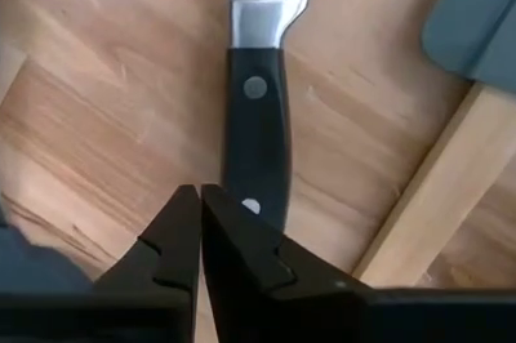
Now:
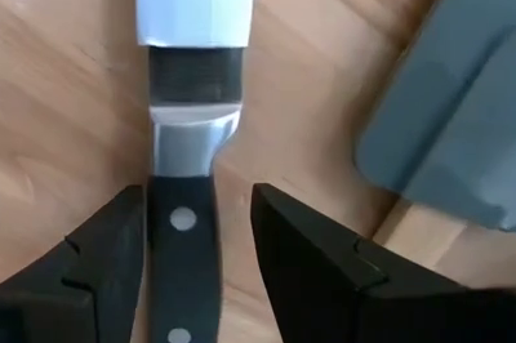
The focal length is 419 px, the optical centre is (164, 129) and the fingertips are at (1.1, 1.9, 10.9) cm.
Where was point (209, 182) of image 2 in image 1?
[279, 55]
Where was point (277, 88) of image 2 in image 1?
out of view
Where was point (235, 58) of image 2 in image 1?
out of view
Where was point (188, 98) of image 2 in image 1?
out of view
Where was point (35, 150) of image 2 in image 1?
[130, 41]
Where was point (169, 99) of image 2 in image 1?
out of view
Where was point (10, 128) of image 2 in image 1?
[111, 21]
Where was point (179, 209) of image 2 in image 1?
[252, 79]
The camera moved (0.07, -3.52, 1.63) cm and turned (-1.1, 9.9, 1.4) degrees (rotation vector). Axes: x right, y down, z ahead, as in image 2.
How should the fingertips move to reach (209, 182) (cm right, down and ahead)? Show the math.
Same point in image 1: (279, 55)
Lens distortion: small
Without the rotation = (279, 55) rotated by (1.1, -9.9, -1.4) degrees = (202, 47)
Shift in y = 47 - 182 = -135 px
Pixels from centre = 47 - 129 = -82 px
Depth = (focal length * move down - pixels from centre * move ahead) / shift = (419 * (-3.52) - (-82) * 1.63) / (-135) = (-1474.88 - (-133.66)) / (-135) = -1341.22 / (-135) = 9.9 cm
Right of the camera = (x - centre x) * depth / focal length = (209 - 164) * 9.9 / 419 = 1.1 cm
Down from the camera = (y - centre y) * depth / focal length = (182 - 129) * 9.9 / 419 = 1.3 cm
From the fingertips = (right, down, depth) - fingertips = (1.1, 1.3, 9.9) - (1.1, 1.9, 10.9) = (0.0, -0.6, -1.0) cm
Is that point where the fingertips would close? yes
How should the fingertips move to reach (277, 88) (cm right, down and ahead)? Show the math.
Same point in image 1: out of view, so can't triangulate
Depth by eye ~ 10.8 cm
Right of the camera = (x - centre x) * depth / focal length = (277 - 164) * 10.8 / 419 = 2.9 cm
Down from the camera = (y - centre y) * depth / focal length = (88 - 129) * 10.8 / 419 = -1.1 cm
From the fingertips = (right, down, depth) - fingertips = (2.9, -1.1, 10.8) - (1.1, 1.9, 10.9) = (1.8, -3.0, -0.1) cm
Is that point where the fingertips would close? no
